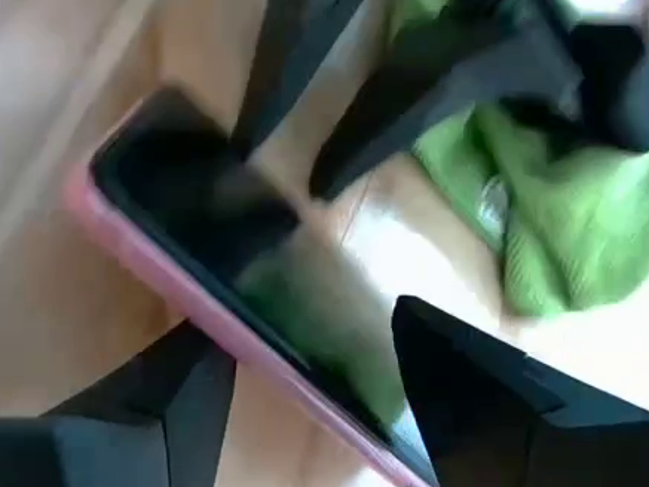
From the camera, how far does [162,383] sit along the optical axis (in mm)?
65

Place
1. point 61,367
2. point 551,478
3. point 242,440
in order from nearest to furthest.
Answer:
point 551,478, point 61,367, point 242,440

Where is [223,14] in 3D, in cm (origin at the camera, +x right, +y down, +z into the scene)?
(-3.0, -6.9, 14.1)

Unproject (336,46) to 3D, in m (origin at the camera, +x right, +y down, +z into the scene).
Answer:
(0.004, -0.070, 0.172)

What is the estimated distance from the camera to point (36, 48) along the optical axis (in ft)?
0.341

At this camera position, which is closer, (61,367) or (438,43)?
(61,367)

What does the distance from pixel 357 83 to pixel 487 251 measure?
97 mm

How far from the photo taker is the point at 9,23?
3.97 inches

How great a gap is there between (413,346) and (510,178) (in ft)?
0.470

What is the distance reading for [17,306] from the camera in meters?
0.095

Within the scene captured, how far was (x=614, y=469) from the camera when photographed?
0.160 feet

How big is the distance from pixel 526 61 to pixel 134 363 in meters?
0.134

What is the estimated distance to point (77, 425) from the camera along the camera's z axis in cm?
3.7

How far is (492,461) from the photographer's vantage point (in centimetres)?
7.0

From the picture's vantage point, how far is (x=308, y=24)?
12.5cm

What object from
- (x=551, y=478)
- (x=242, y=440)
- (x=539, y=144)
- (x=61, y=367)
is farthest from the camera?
(x=539, y=144)

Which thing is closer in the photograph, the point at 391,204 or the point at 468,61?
the point at 468,61

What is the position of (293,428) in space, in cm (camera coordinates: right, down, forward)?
(-0.9, 5.3, 13.8)

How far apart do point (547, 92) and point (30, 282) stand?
15.1cm

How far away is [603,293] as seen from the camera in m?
0.233

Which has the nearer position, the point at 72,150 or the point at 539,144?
the point at 72,150

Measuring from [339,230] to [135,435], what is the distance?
116 mm
